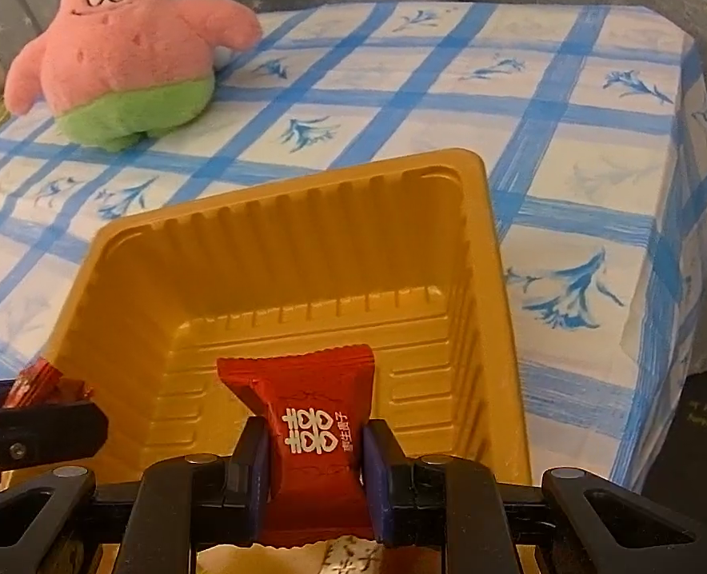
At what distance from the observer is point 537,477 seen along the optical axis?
0.231m

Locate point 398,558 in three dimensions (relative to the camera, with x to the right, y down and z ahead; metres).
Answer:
(0.017, 0.094, 0.194)

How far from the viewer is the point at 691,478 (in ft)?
2.899

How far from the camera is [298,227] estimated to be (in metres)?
0.307

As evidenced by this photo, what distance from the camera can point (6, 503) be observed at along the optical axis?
0.074m

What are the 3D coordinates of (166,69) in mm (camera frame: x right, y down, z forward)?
(-159, -189, 477)

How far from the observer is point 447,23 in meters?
0.563

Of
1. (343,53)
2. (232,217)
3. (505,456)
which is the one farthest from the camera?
(343,53)

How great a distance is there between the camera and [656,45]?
0.444m

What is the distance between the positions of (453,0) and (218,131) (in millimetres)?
323

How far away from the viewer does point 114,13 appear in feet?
1.481

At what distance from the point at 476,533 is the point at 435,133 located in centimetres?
38.0

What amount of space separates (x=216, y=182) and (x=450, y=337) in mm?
254

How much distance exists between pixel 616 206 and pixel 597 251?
1.57 inches

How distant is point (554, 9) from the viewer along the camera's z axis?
536 millimetres

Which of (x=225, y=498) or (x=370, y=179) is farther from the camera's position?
(x=370, y=179)

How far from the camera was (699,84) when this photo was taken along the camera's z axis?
46.3 centimetres

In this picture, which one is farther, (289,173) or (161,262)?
(289,173)

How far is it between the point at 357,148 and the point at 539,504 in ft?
1.223

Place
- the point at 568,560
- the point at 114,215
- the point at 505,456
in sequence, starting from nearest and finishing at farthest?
the point at 568,560 < the point at 505,456 < the point at 114,215

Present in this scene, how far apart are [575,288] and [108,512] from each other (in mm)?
259

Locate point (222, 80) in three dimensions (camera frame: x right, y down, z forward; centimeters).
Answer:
(-13.5, -21.8, 59.4)
